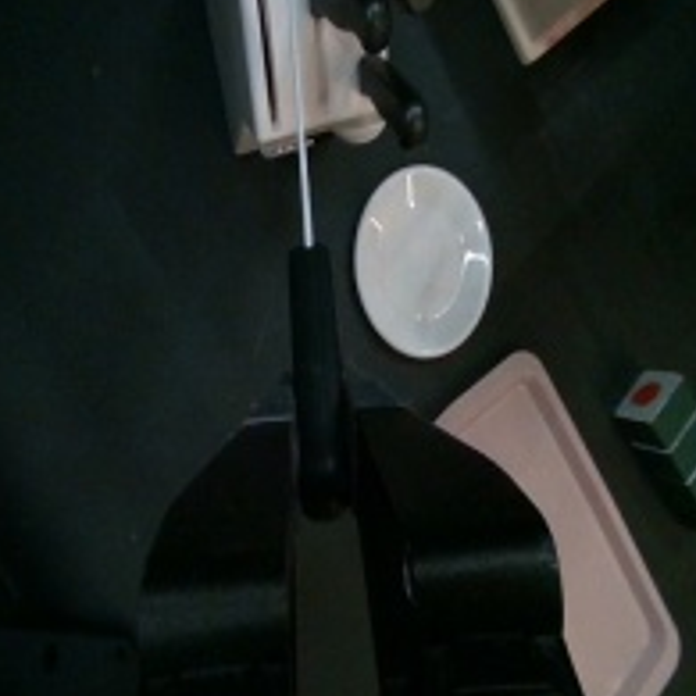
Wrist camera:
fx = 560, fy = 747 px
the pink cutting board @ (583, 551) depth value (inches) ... 16
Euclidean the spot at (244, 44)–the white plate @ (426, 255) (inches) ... 7
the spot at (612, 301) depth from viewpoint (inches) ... 16
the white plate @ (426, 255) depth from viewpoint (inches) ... 15
